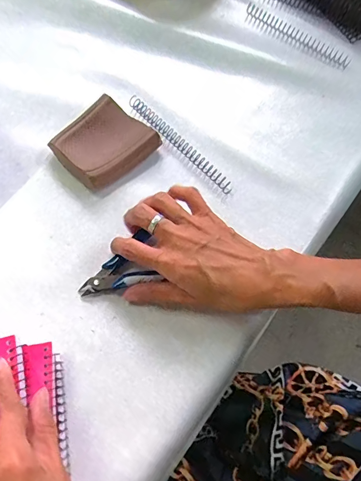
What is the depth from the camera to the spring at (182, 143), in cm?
40.8
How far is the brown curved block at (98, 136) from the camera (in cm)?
40.0
